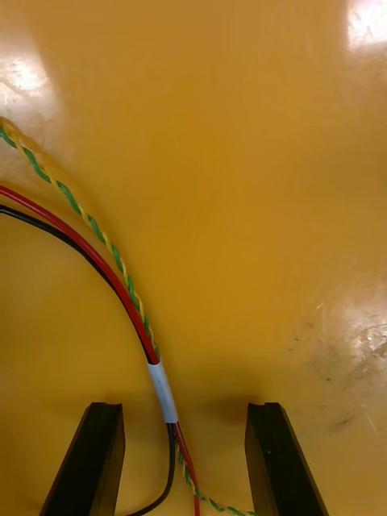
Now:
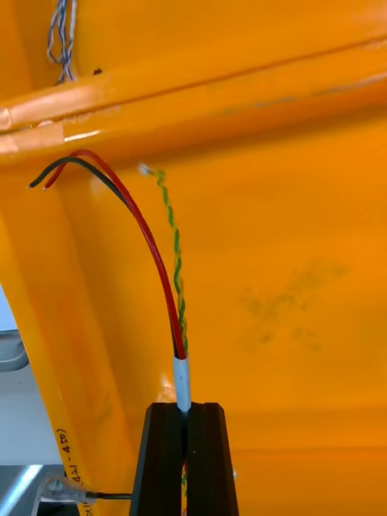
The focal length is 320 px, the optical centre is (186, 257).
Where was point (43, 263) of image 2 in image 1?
out of view
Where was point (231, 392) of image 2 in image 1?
out of view
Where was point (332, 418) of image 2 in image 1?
out of view
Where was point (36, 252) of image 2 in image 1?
out of view
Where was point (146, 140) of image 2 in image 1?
out of view
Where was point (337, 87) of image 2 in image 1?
out of view
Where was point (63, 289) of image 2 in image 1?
out of view
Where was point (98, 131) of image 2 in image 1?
out of view
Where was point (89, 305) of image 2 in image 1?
out of view
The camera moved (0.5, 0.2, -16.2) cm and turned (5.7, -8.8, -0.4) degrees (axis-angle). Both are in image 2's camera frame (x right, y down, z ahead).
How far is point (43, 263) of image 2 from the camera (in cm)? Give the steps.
Same point in image 1: out of view, so can't triangulate
Depth ≈ 21.8 cm
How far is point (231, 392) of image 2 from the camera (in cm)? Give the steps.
Same point in image 1: out of view, so can't triangulate
Depth ≈ 27.1 cm
